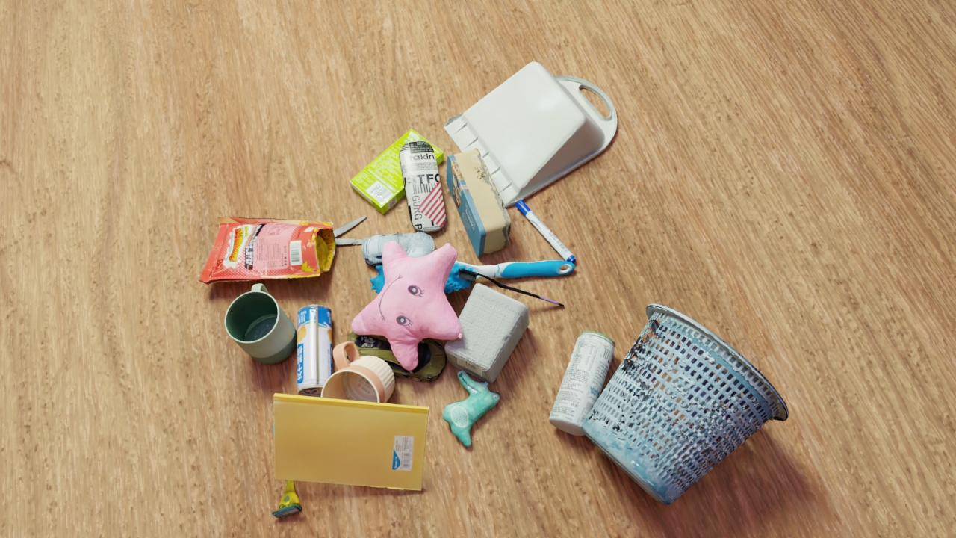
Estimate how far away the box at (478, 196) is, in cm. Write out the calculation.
Opposite edges: (457, 153), (499, 250)
True span ≈ 17.6 cm
Span in the image = sqrt((499 - 457)^2 + (250 - 153)^2) = 106 px
Focal length ≈ 690 px
Distance from the camera = focal length * true span / span in the image = 690 * 17.6 / 106 = 114.6 cm
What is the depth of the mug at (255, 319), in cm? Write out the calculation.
Opposite edges: (236, 298), (286, 359)
True span ≈ 12.1 cm
Span in the image = sqrt((286 - 236)^2 + (359 - 298)^2) = 79 px
Distance from the camera = focal length * true span / span in the image = 690 * 12.1 / 79 = 105.7 cm
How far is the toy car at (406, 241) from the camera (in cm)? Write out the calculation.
Opposite edges: (362, 253), (433, 239)
True span ≈ 12.0 cm
Span in the image = sqrt((433 - 362)^2 + (253 - 239)^2) = 72 px
Distance from the camera = focal length * true span / span in the image = 690 * 12.0 / 72 = 115.0 cm
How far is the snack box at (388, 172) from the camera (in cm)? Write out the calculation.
Opposite edges: (364, 198), (428, 141)
True span ≈ 15.3 cm
Span in the image = sqrt((428 - 364)^2 + (198 - 141)^2) = 86 px
Distance from the camera = focal length * true span / span in the image = 690 * 15.3 / 86 = 122.8 cm
